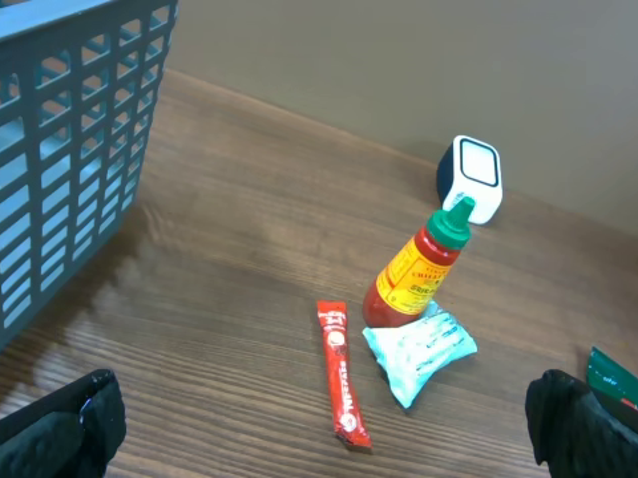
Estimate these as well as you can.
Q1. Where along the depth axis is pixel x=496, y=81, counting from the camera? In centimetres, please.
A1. approximately 69.7 cm

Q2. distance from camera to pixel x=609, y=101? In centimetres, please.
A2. approximately 70.0 cm

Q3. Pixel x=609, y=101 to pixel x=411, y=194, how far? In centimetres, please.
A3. approximately 37.0 cm

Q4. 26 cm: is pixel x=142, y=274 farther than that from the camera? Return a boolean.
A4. true

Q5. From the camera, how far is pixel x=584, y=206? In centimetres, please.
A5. approximately 84.4 cm

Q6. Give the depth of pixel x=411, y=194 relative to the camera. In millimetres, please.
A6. approximately 700 mm

